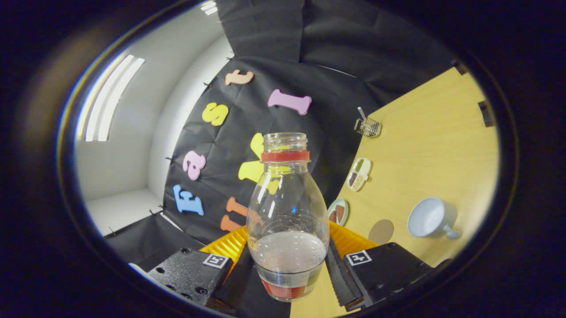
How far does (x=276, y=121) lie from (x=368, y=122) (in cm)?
56.9

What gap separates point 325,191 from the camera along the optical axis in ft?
2.69

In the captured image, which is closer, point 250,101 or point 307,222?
point 307,222

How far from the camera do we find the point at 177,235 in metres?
0.78

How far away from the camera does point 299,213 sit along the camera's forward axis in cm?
8.3

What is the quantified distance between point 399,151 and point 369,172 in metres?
0.19

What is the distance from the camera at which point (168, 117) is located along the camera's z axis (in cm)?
106.1

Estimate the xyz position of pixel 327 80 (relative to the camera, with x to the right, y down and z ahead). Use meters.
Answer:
(0.293, -0.703, 0.851)

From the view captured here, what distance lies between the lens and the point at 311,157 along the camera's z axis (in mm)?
844

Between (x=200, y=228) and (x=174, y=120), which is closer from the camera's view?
(x=200, y=228)

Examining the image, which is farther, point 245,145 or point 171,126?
point 171,126

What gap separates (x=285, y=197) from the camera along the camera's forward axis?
0.08 m

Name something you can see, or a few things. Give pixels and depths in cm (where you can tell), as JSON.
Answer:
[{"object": "small round dish", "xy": [338, 211], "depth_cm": 59.6}, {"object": "wooden table", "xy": [433, 150]}, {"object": "oblong divided dish", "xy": [359, 174], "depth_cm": 59.7}, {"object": "clear plastic bottle", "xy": [286, 212]}, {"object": "white cup", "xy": [428, 217]}, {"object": "round brown coaster", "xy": [381, 231], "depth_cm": 29.2}]

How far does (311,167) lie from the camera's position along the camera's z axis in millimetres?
845

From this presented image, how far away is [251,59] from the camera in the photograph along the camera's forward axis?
92.7cm

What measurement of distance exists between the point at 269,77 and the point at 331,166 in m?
0.89

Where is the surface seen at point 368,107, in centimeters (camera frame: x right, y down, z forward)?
(55.4, -45.1, 81.2)

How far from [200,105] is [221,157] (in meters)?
0.62
